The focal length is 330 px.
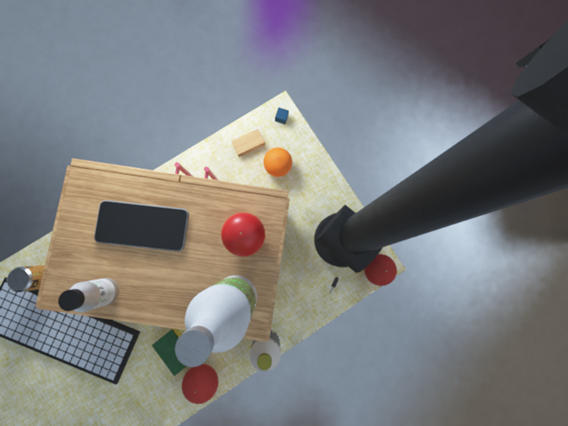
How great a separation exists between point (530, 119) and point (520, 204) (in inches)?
72.33

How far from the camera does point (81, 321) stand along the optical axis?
79.0 centimetres

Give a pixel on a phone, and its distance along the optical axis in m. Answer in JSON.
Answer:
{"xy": [141, 226], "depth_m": 0.577}

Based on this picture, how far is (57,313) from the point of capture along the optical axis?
793 millimetres

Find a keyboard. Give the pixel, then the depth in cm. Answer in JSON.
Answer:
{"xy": [67, 335], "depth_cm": 78.6}

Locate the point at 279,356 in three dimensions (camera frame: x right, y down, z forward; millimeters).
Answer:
(-10, 311, 706)

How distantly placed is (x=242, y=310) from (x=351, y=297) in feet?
1.668

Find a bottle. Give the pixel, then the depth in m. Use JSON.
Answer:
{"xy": [89, 295], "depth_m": 0.489}

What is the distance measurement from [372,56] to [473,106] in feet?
2.028

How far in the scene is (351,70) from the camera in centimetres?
178.6

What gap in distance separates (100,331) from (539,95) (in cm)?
91.6

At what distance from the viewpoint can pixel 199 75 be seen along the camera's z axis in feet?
5.772

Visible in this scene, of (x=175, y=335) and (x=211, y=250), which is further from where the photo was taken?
(x=175, y=335)

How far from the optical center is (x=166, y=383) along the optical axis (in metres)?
0.796

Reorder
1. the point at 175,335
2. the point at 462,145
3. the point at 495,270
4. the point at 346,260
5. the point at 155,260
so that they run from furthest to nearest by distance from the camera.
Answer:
the point at 495,270
the point at 175,335
the point at 346,260
the point at 155,260
the point at 462,145

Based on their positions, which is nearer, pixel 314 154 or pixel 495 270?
pixel 314 154

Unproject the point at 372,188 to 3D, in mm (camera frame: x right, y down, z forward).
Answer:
(464, -129, 1716)

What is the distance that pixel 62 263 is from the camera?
57.4cm

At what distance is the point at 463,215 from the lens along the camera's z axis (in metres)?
0.349

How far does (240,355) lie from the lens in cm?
80.8
